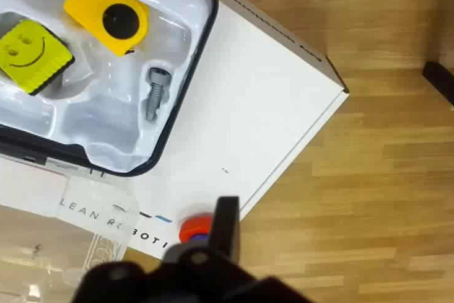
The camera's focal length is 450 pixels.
- Could you tell me the width of the bright yellow smiley block at (30,54)? Give it in cm.
= 5.3
- How far back from the lens is the grey bolt at (160,77)? Give it in cm.
= 43.2
